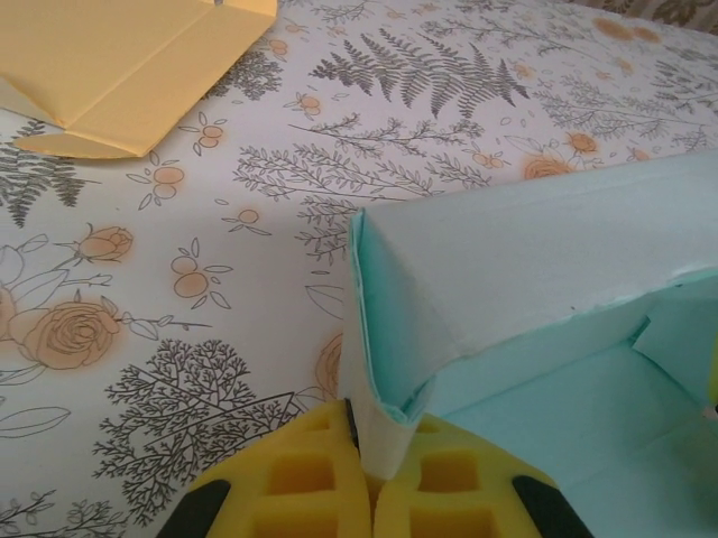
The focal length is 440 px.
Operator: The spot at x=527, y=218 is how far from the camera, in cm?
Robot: It's 7.6 cm away.
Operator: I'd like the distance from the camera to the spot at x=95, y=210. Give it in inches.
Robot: Roughly 7.2 in.
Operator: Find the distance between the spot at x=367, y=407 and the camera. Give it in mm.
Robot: The camera is 67 mm from the spot at x=367, y=407.
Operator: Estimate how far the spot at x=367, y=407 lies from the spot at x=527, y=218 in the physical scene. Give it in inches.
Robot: Roughly 1.7 in in a straight line.
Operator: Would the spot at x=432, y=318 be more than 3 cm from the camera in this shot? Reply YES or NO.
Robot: YES
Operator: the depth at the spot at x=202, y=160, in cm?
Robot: It's roughly 21.2 cm from the lens.
